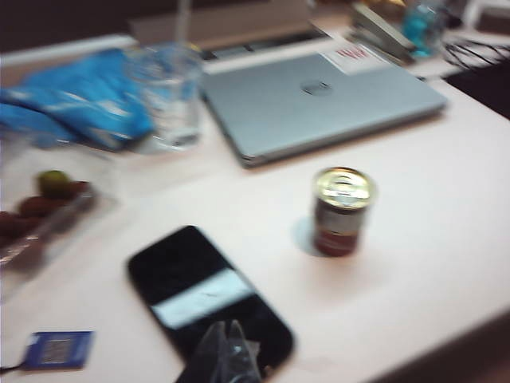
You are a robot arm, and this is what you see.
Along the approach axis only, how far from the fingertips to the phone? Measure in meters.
about 0.179 meters
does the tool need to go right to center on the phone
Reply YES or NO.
NO
